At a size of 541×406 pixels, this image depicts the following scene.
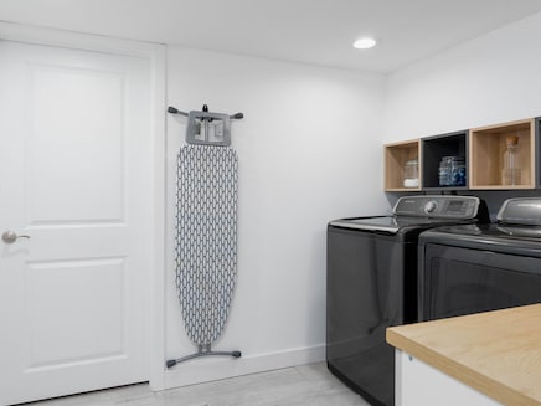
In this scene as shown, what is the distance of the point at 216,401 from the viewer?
2239mm

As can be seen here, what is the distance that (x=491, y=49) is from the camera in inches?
87.7

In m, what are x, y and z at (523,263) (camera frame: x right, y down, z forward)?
(0.95, 0.23, 1.51)

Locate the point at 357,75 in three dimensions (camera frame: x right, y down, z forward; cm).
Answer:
(65, -96, 290)

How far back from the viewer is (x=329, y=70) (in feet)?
9.17

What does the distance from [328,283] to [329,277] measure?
0.17ft

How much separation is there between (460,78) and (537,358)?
217 cm

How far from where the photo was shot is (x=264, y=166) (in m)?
2.61

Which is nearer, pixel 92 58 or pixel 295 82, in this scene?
pixel 92 58

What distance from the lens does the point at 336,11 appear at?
195 centimetres

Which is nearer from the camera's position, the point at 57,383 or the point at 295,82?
the point at 57,383

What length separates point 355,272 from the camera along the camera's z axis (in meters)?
2.31

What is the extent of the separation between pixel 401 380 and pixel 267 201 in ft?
6.31

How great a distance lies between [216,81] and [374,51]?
104cm

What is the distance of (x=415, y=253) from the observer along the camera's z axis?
202 centimetres

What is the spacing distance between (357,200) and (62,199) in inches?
79.0

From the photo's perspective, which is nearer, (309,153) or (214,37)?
(214,37)

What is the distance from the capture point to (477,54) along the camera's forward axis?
231 cm

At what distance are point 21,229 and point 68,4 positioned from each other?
48.5 inches

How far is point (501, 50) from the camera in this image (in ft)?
7.15

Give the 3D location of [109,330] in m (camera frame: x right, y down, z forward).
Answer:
(-0.98, 0.78, 2.30)
